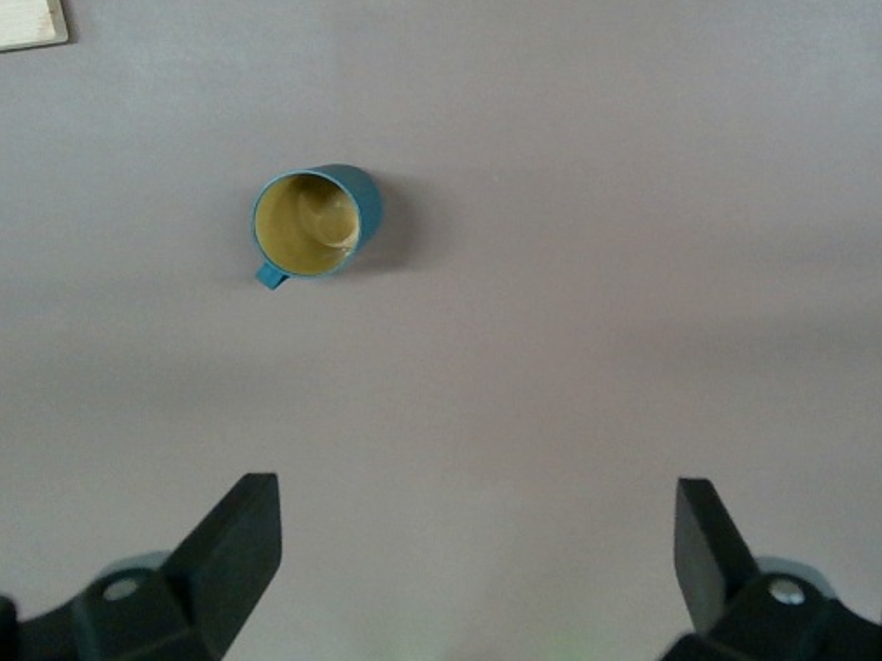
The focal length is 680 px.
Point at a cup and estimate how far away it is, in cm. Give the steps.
Position in the image: (314, 216)
Edges: (254, 237), (381, 203)
Size in pixels = √((381 − 254)² + (237 − 203)²) = 131 px
True size ≈ 10.6 cm
Depth = focal length × true size / size in pixels = 680 × 10.6 / 131 = 55.0 cm
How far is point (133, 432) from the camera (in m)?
0.630
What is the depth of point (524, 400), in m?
0.626
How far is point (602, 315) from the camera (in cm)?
61.0
